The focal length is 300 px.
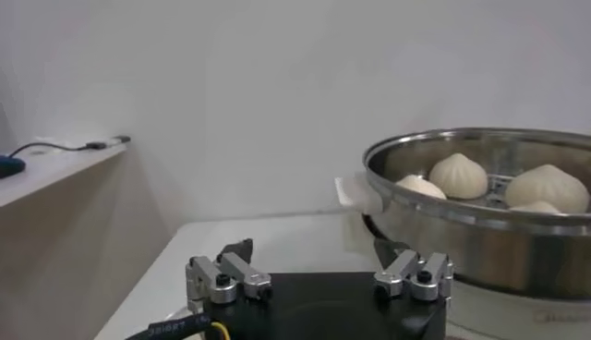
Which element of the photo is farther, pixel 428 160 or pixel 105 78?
pixel 105 78

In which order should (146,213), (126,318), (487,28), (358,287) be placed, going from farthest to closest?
1. (146,213)
2. (487,28)
3. (126,318)
4. (358,287)

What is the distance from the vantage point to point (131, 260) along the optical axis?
30.30 inches

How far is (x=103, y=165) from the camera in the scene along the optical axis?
69.1 centimetres

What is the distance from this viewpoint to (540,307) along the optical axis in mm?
238

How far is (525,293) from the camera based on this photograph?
0.237 m

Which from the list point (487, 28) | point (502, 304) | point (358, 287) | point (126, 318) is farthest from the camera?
point (487, 28)

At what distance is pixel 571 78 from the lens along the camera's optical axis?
608 mm

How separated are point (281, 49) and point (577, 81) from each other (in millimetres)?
604

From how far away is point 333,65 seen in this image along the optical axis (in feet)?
1.994

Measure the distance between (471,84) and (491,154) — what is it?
0.777 feet

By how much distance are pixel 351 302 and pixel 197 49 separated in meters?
0.600

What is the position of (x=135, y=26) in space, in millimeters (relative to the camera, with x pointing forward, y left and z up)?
(595, 323, 290)

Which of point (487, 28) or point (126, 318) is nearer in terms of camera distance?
point (126, 318)

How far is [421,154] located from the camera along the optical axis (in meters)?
0.461

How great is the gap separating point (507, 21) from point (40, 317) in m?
1.335

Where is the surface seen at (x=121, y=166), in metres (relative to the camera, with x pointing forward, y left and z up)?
(0.692, 0.406, 0.014)

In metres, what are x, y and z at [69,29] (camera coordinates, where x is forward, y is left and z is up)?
(0.600, 0.457, 0.287)

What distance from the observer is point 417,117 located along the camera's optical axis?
64.0 cm

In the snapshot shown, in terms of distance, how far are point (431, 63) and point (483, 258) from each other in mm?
472

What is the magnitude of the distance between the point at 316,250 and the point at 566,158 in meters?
0.403

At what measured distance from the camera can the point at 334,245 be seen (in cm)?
58.9
